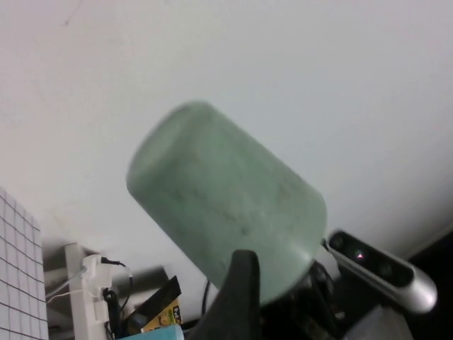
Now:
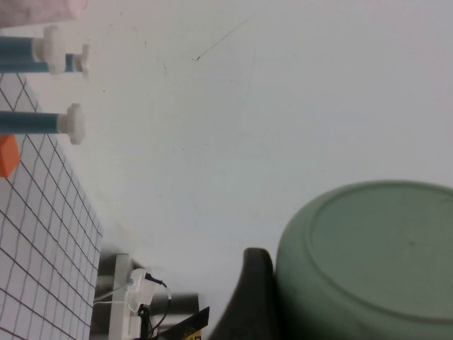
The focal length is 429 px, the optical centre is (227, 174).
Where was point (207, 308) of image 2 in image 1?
[175, 277]
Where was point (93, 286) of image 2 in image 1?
[41, 281]
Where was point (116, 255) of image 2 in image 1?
[64, 246]
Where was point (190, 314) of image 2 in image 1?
[161, 287]
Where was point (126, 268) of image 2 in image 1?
[78, 256]
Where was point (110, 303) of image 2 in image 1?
[69, 294]
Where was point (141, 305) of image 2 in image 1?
[105, 289]
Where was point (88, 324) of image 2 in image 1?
[43, 319]
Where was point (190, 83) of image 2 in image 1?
[70, 51]
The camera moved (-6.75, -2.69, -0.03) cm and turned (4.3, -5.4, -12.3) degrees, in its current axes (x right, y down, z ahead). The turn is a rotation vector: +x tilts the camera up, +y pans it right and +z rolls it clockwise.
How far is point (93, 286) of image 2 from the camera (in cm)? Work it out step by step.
In image 1: (41, 281)
Lens distortion: small
Corrected for the turn = (41, 281) rotated by (-4.3, 5.4, 12.3) degrees = (63, 274)
Shift in x = 63 - 93 = -30 px
Pixels from centre = 63 - 227 = -164 px
Depth = (focal length * move right - pixels from centre * move ahead) / shift = (429 * (-6.75) - (-164) * (-0.03)) / (-30) = (-2895.75 - 4.92) / (-30) = -2900.67 / (-30) = 96.7 cm
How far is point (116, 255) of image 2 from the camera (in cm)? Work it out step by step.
In image 1: (64, 246)
Lens distortion: small
Corrected for the turn = (64, 246) rotated by (-4.3, 5.4, 12.3) degrees = (92, 245)
Shift in x = 92 - 116 = -24 px
Pixels from centre = 92 - 227 = -135 px
Depth = (focal length * move right - pixels from centre * move ahead) / shift = (429 * (-6.75) - (-135) * (-0.03)) / (-24) = (-2895.75 - 4.05) / (-24) = -2899.8 / (-24) = 120.8 cm
